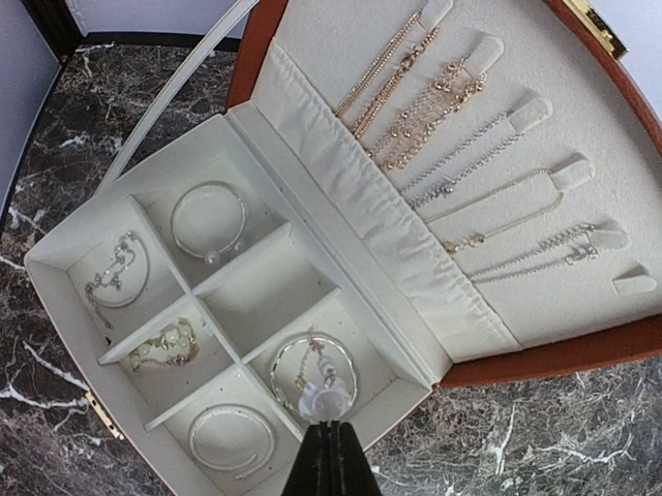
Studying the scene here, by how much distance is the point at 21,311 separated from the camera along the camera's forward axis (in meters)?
0.217

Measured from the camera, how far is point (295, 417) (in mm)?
238

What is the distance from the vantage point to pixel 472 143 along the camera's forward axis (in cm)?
12.9

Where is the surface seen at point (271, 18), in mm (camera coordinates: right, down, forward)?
(-28, -126, 165)

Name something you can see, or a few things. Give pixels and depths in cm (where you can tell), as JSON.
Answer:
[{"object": "jewelry", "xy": [208, 221], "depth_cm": 25.8}, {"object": "thin bracelet", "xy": [311, 362]}]

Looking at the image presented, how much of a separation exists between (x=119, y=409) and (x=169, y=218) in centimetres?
14.3

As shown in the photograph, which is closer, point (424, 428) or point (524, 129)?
point (524, 129)

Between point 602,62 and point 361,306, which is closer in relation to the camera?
point 602,62

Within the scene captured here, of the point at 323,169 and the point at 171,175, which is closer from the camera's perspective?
the point at 323,169

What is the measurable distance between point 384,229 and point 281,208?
0.237 feet

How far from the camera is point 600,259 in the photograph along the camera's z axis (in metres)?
0.108

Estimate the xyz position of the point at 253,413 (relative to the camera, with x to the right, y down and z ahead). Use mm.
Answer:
(-49, 118, 233)

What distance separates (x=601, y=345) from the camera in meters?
0.116

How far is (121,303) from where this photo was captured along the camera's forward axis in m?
0.235

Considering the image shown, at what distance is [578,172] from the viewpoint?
0.097 metres

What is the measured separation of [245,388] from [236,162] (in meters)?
0.166

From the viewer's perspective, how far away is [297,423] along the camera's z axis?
0.237 metres

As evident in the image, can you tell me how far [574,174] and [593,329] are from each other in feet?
0.244
